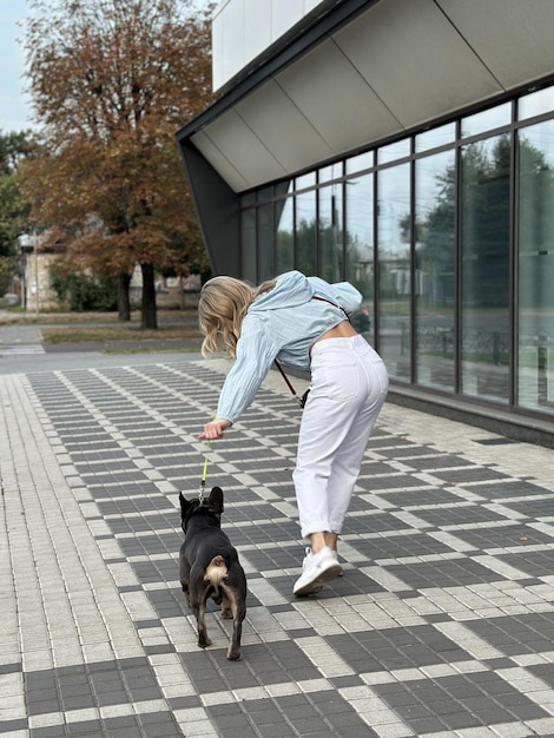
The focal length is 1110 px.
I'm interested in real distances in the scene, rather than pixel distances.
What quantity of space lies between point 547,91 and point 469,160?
1839mm

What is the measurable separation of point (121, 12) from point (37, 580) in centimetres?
3221

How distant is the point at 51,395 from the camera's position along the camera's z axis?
16266mm

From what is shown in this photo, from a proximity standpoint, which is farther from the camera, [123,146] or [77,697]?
[123,146]

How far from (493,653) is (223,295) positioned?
2118 millimetres

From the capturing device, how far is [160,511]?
7.95m

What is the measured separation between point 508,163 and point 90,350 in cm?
1813

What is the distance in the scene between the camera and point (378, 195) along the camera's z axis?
15.0 metres

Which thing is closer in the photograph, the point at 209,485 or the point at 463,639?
the point at 463,639

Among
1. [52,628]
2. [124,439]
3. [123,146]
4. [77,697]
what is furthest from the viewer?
[123,146]

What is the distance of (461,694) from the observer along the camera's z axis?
4344 mm

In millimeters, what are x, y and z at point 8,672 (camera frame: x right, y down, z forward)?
(-1141, 1291, 4727)

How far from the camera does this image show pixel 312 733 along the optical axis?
13.2ft

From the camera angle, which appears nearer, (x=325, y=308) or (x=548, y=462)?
(x=325, y=308)

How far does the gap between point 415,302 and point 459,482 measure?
5546mm

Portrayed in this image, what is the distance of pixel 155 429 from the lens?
12.3 meters

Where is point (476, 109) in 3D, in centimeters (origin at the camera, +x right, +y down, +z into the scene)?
(214, -278, 1190)

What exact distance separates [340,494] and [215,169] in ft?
55.8

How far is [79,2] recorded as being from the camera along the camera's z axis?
3594cm

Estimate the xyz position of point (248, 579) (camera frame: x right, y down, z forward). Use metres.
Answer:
(-0.16, 1.15, 6.08)

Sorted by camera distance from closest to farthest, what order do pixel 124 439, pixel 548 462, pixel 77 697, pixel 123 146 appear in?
pixel 77 697 → pixel 548 462 → pixel 124 439 → pixel 123 146

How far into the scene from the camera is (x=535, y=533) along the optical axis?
7.03 metres

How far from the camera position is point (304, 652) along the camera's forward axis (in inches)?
193
